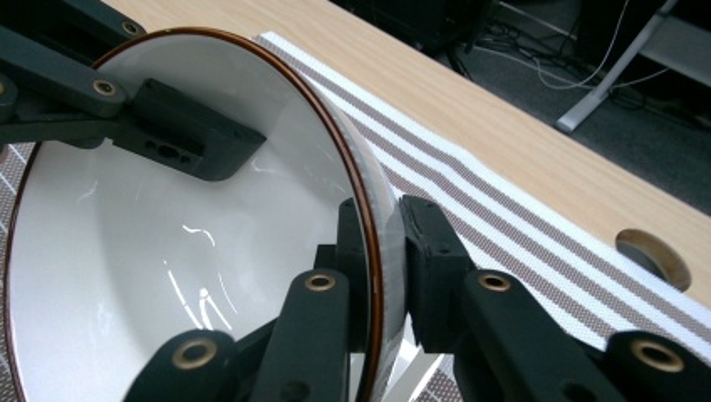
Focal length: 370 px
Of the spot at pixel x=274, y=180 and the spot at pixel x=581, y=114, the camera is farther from the spot at pixel x=581, y=114.
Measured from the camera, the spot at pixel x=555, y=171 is 290 millimetres away.
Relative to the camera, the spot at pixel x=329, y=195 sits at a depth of 125 millimetres.
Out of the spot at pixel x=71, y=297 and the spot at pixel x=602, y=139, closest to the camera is the spot at pixel x=71, y=297.
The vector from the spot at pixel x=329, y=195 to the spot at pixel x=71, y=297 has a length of 98 millimetres.
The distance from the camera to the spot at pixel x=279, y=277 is 141 millimetres.
